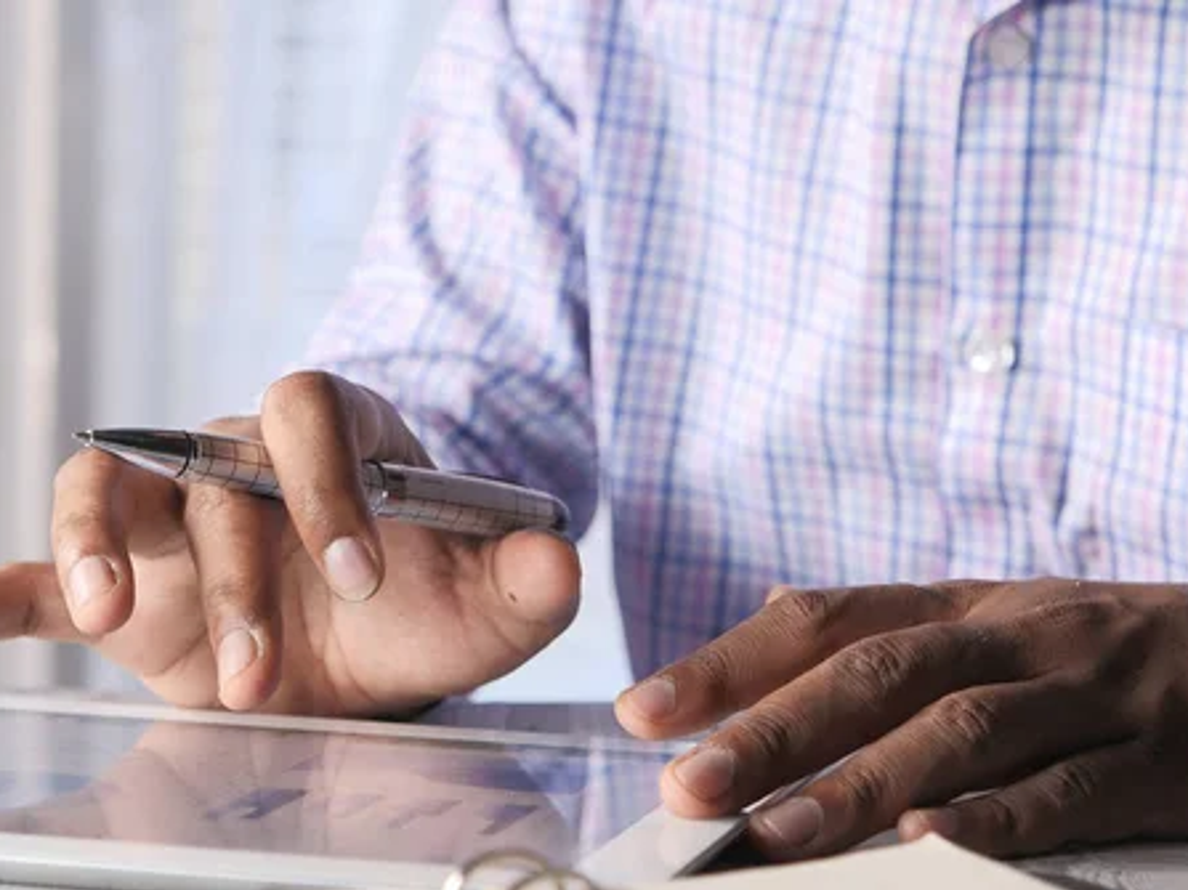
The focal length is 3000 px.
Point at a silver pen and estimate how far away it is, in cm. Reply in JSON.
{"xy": [376, 476], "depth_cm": 77.7}
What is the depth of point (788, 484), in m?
0.997
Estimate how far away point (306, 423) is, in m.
0.755
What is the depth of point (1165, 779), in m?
0.665
